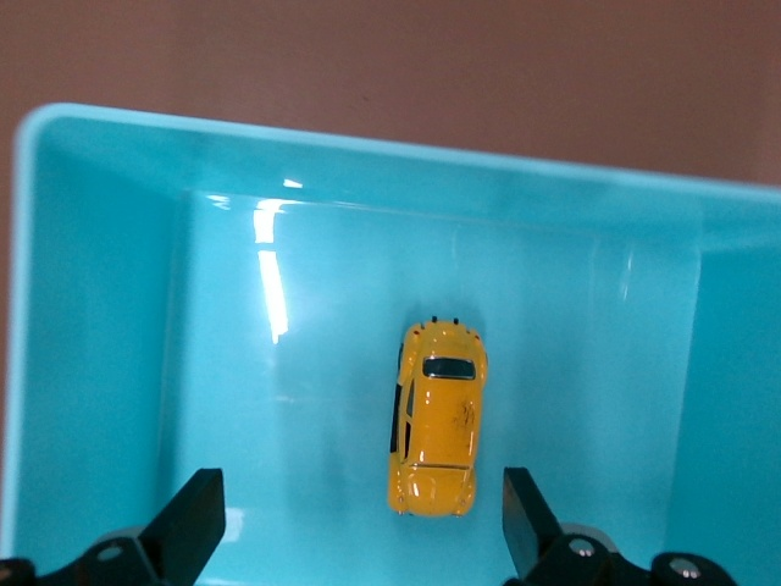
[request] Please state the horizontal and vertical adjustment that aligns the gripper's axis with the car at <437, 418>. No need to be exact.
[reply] right 3 centimeters, up 0 centimeters
